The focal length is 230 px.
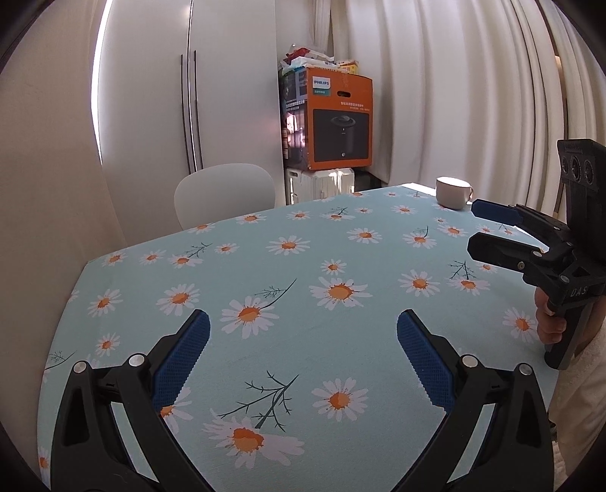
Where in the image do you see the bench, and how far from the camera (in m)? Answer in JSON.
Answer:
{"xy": [341, 340], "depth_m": 0.201}

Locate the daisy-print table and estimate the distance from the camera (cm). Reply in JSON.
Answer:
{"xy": [303, 265], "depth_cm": 31.7}

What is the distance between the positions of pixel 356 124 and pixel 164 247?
1120 millimetres

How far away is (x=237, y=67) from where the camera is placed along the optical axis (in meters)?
0.906

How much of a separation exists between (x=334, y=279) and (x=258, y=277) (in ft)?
0.315

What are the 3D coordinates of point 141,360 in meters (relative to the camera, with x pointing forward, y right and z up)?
(0.062, -0.058, -0.041)

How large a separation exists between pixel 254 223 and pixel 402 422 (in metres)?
0.416

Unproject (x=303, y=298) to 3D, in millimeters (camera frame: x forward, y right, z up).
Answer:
(257, 2, -58)

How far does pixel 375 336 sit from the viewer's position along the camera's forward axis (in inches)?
7.92

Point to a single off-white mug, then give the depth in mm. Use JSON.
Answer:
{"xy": [452, 192], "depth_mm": 486}

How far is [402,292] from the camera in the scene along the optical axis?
25.4 centimetres

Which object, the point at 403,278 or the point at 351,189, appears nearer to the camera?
the point at 403,278

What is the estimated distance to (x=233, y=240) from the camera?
39.6 cm

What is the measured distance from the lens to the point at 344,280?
284 millimetres

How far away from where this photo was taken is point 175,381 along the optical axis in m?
0.070

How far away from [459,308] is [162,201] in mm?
1234

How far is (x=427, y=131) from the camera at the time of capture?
2.960 ft

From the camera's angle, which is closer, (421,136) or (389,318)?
(389,318)

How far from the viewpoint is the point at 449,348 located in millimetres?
72

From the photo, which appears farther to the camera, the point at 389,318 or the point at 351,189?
the point at 351,189
